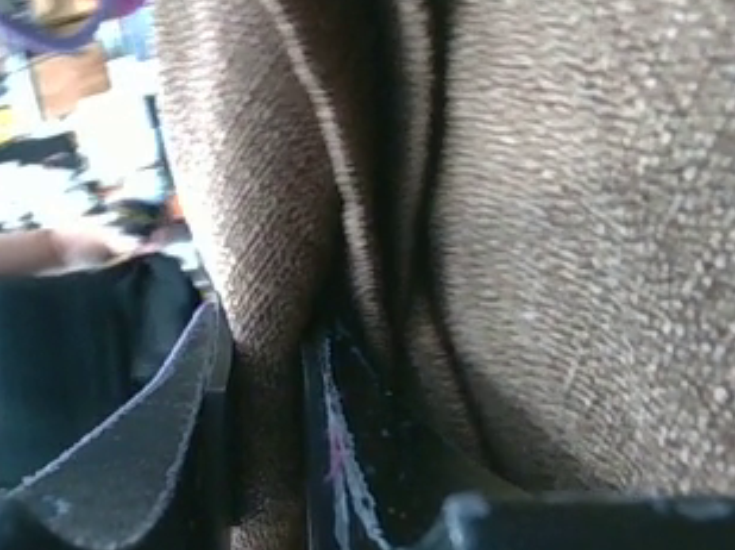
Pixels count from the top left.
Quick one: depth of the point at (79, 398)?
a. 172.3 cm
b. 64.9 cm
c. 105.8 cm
c.
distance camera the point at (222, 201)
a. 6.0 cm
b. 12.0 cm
b.
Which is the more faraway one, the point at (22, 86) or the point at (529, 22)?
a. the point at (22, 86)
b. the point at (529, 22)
a.
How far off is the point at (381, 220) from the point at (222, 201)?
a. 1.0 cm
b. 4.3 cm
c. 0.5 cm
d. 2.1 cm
d.
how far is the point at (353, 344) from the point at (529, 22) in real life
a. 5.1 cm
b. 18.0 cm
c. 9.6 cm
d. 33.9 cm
a.
